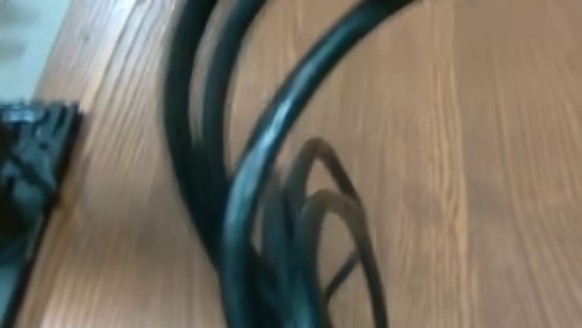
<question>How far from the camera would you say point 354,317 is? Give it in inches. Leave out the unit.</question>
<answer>19.3</answer>
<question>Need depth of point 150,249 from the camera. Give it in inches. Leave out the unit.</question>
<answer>21.2</answer>
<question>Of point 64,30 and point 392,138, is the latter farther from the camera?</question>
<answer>No.</answer>
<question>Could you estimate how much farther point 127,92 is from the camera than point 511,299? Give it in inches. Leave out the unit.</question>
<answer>6.2</answer>
